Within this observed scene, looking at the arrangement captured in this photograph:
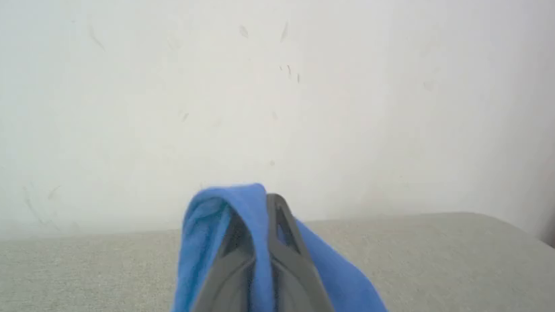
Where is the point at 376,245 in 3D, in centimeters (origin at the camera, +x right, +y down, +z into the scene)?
(12.4, 11.3, 41.7)

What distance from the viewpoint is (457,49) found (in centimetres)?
59.6

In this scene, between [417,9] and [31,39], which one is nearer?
[31,39]

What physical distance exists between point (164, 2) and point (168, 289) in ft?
1.182

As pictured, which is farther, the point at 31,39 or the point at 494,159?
the point at 494,159

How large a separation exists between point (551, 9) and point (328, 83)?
1.574 ft

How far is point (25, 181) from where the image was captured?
1.598 ft

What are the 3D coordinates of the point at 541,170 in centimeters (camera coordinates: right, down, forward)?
(66.9, 3.6, 82.5)

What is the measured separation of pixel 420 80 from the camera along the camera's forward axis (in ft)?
1.978

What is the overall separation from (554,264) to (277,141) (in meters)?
0.433

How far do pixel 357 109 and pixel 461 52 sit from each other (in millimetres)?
225

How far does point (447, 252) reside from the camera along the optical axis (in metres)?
0.420

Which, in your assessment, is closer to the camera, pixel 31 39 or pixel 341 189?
pixel 31 39

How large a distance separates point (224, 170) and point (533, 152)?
2.440 feet

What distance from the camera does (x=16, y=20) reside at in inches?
15.63

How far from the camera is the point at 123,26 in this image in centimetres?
43.5

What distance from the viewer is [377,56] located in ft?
1.831

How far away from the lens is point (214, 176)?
0.570m

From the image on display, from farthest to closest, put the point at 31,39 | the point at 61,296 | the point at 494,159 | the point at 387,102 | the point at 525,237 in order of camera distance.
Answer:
the point at 494,159, the point at 387,102, the point at 525,237, the point at 31,39, the point at 61,296

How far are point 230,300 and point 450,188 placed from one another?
796mm

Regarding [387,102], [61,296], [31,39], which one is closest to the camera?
[61,296]

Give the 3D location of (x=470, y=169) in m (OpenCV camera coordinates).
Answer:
(0.434, 0.031, 0.743)

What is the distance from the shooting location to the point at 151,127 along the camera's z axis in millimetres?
505
